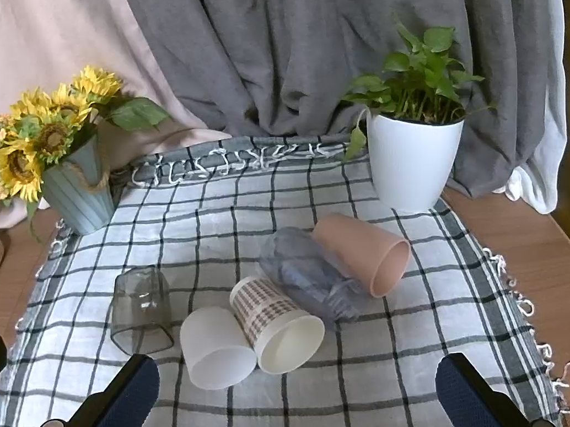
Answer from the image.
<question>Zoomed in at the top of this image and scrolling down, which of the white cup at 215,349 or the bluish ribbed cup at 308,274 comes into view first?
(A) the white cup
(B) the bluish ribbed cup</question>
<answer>(B)</answer>
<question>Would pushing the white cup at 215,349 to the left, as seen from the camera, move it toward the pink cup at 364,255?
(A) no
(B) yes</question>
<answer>(A)</answer>
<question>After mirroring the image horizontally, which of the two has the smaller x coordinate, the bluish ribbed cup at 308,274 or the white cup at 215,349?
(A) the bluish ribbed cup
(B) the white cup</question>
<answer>(A)</answer>
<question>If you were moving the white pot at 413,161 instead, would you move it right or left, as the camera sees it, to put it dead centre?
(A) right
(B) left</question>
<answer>(B)</answer>
